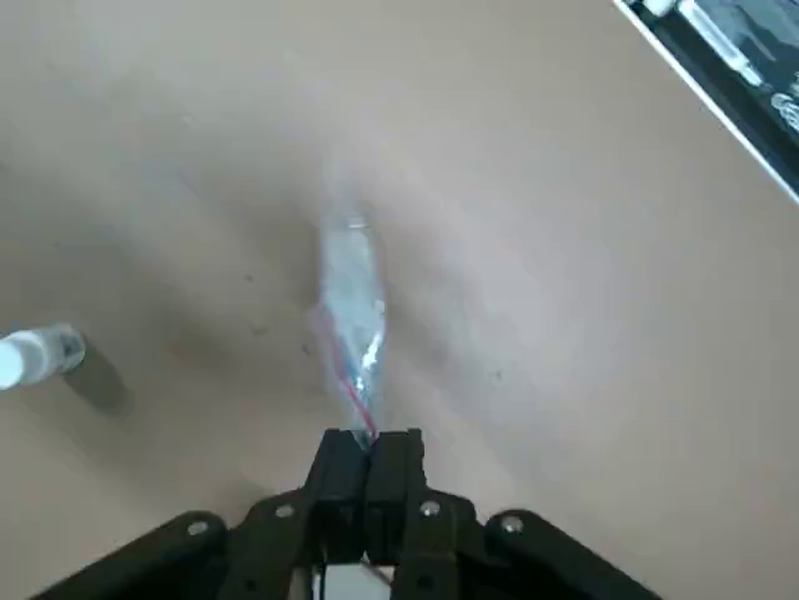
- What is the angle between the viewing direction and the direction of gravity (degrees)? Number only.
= 5
